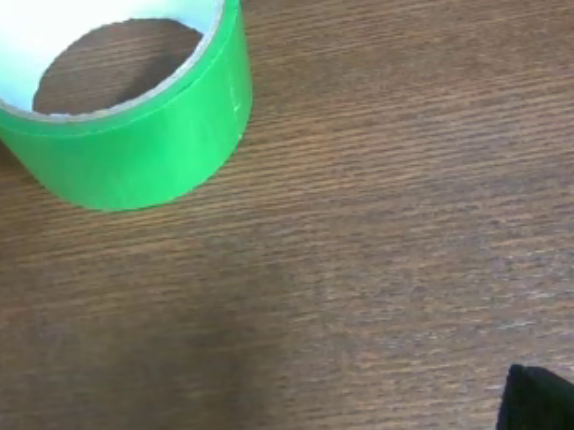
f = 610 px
**Find the distance between point (53, 303) and the camera. In cm, please.**
18.7

**does point (83, 98) sit further than 10 centimeters away from the lens
(Y/N)**
Y

**40 centimeters: is point (122, 238) farther than that from the camera? (Y/N)**
N

**Is point (150, 214) out past 9 centimeters from the camera? (Y/N)**
Y

**Camera distance of point (505, 230) (cm)?**
19.3

